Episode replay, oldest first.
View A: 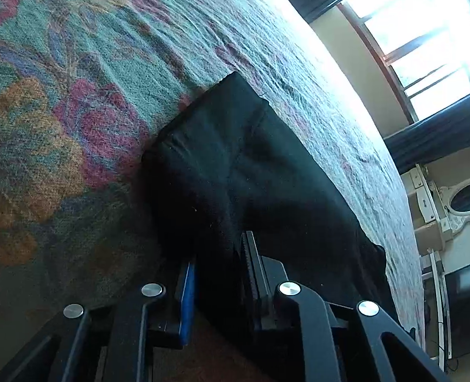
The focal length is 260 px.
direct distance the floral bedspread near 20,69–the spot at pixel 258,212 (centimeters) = 17.4
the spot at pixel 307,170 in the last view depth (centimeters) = 26.4
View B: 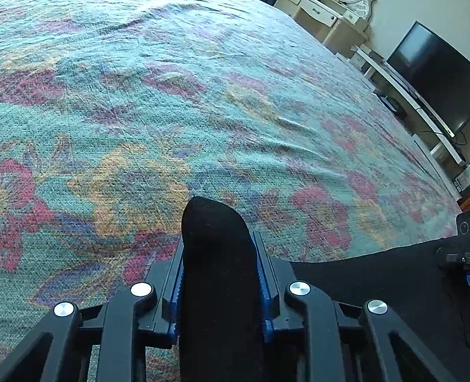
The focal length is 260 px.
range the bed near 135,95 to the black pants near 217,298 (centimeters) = 18.7
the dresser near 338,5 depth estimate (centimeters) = 200.6
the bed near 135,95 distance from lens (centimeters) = 21.0
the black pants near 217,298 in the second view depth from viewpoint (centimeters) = 10.7
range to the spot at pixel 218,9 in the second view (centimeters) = 57.5
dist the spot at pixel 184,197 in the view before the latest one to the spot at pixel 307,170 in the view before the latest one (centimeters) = 17.7
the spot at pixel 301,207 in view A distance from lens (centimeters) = 22.1
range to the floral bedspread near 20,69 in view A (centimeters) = 8.5
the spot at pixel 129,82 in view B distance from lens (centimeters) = 21.5
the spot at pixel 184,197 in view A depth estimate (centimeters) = 12.1
